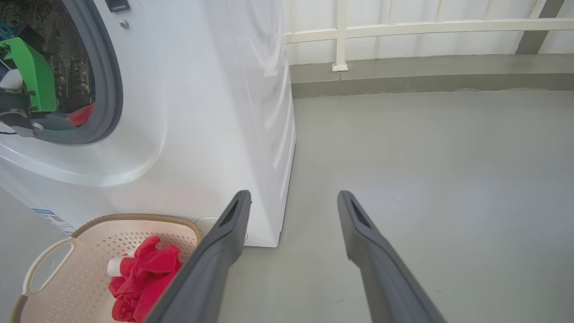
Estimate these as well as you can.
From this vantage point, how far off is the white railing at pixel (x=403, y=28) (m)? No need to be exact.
0.94 m from the camera.
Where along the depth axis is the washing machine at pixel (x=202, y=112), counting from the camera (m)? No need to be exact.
It's roughly 0.26 m from the lens.
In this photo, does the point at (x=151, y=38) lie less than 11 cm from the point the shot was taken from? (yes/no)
no
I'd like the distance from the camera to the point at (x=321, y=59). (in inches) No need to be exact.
Close to 44 in.
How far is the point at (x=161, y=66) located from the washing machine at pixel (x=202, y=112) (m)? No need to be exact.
Around 0.06 m.
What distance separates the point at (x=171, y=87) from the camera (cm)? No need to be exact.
Somewhere near 25 cm.
